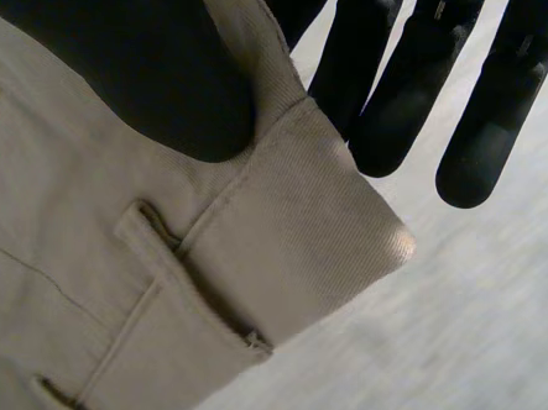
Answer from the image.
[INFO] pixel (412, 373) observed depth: 54.8 cm
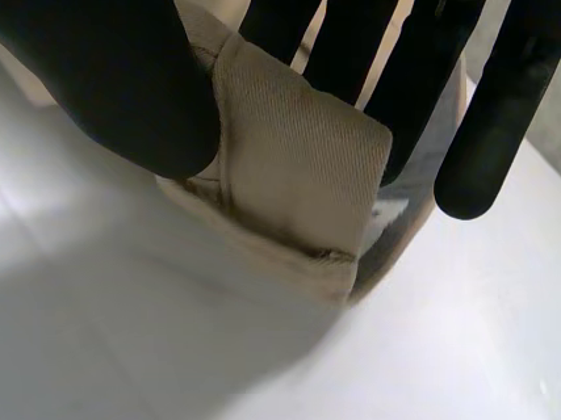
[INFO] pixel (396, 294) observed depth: 24.1 cm
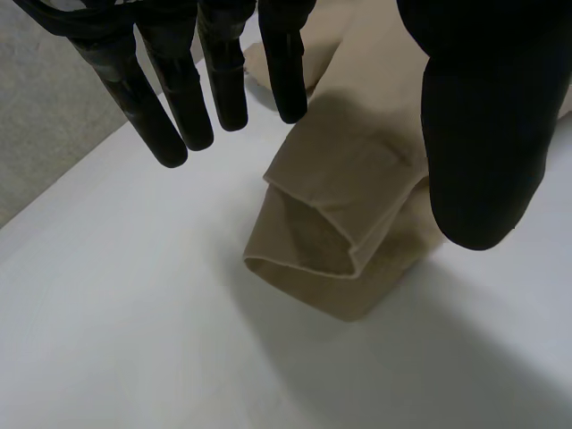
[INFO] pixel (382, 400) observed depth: 13.3 cm
